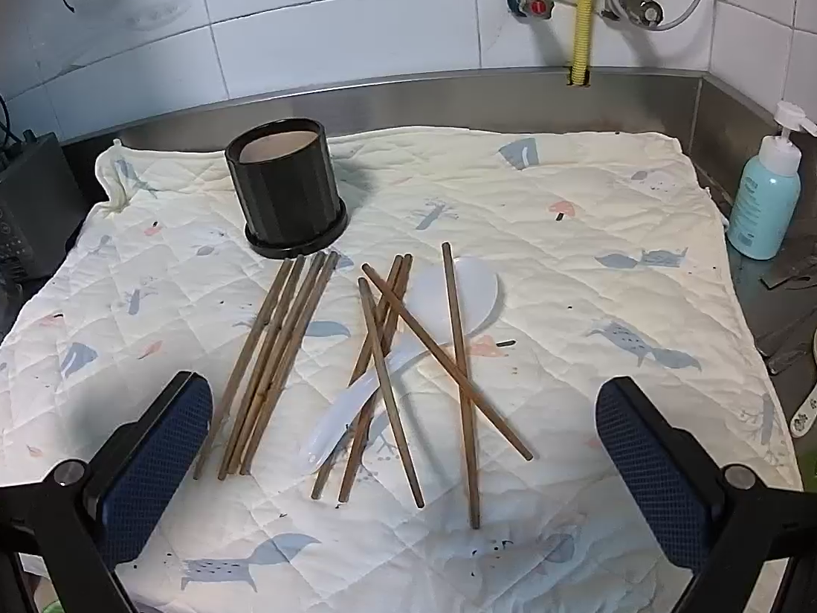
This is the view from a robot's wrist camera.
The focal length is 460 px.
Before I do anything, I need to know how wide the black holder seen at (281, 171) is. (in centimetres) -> It's about 9.6 centimetres across.
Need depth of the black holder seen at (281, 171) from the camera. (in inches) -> 15.9 inches from the camera.
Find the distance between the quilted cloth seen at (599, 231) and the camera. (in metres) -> It's 0.428 metres away.
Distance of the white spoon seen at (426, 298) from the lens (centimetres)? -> That's 38.8 centimetres.
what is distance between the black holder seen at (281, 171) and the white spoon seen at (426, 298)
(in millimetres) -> They're about 174 millimetres apart.
